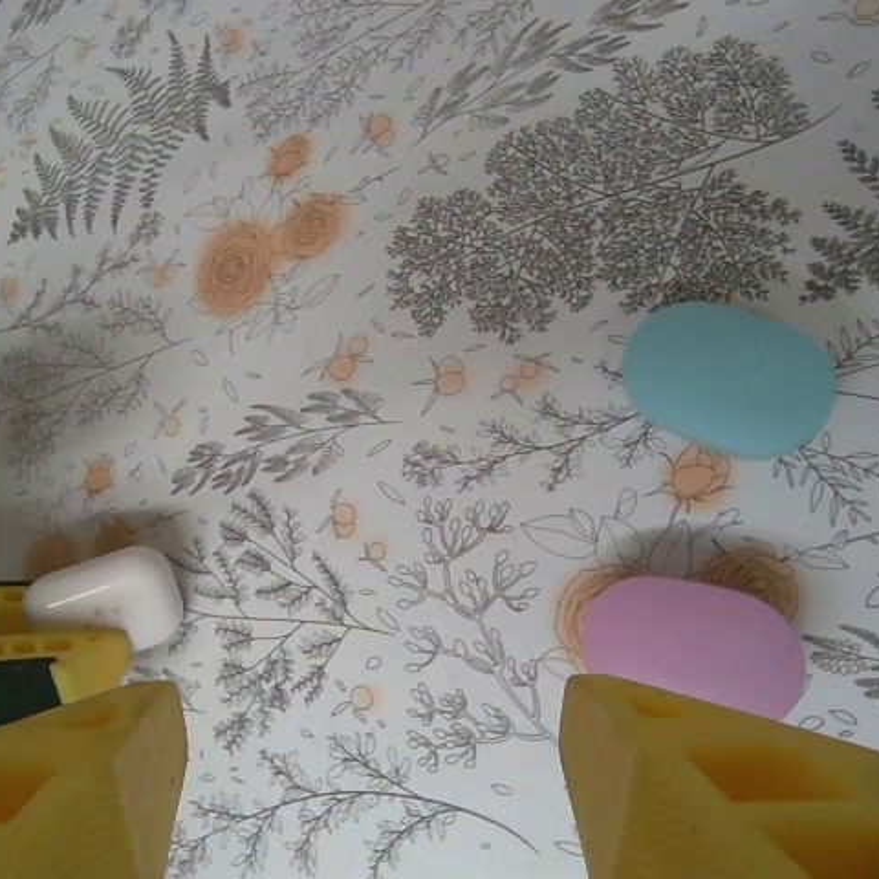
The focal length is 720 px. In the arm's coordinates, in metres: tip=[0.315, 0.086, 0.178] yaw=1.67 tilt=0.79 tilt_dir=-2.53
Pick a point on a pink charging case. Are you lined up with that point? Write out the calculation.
Pink charging case: pixel (693, 649)
Where the gripper would land if lowered straight down: (576, 646)
Offset right in the picture ≈ 0.032 m
Offset up in the picture ≈ 0.000 m
Picture right, in the arm's axes = (cos(yaw), sin(yaw)) = (cos(1.67), sin(1.67)) = (-0.099, 0.995)
Picture up, in the arm's axes = (-sin(yaw), cos(yaw)) = (-0.995, -0.099)
Move = offset right × picture right + offset up × picture up = 0.032 × (-0.099, 0.995) + 0.000 × (-0.995, -0.099) = (-0.003, 0.032) m
Target = tip + move = (0.315, 0.086) + (-0.003, 0.032) = (0.312, 0.118) m
Distance to move = √((-0.003)² + 0.032²) = 0.032 m
Lined up (within 0.02 m)? 0.032 ≥ 0.02, so no
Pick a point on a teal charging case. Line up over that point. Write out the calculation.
Teal charging case: pixel (729, 379)
Where the gripper would land if lowered straight down: (576, 646)
Offset right in the picture ≈ 0.051 m
Offset up in the picture ≈ 0.075 m
Picture right, in the arm's axes = (cos(yaw), sin(yaw)) = (cos(1.67), sin(1.67)) = (-0.099, 0.995)
Picture up, in the arm's axes = (-sin(yaw), cos(yaw)) = (-0.995, -0.099)
Move = offset right × picture right + offset up × picture up = 0.051 × (-0.099, 0.995) + 0.075 × (-0.995, -0.099) = (-0.080, 0.043) m
Target = tip + move = (0.315, 0.086) + (-0.080, 0.043) = (0.235, 0.129) m
Distance to move = √((-0.080)² + 0.043²) = 0.091 m
Lined up before moving (within 0.02 m)? 0.091 ≥ 0.02, so no
